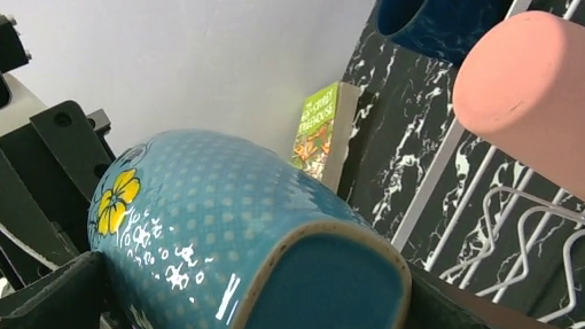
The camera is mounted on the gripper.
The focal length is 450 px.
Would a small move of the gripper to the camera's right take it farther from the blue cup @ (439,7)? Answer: No.
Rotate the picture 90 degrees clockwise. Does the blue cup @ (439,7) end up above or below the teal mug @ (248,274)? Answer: Below.
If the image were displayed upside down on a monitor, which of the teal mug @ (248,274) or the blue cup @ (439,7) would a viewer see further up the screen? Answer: The teal mug.
